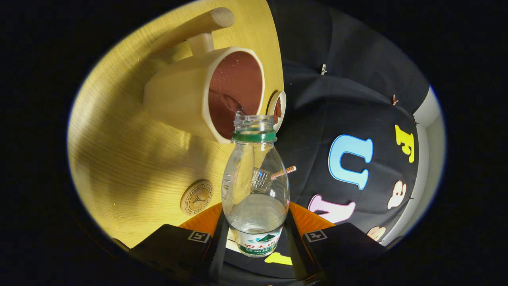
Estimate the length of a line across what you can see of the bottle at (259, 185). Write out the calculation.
Real size: about 5.1 cm
Opposite edges: (222, 185), (288, 185)
Size in the image = 288 - 222 = 66 px
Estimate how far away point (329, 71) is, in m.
0.675
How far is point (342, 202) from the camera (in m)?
0.514
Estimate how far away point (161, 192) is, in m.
0.167
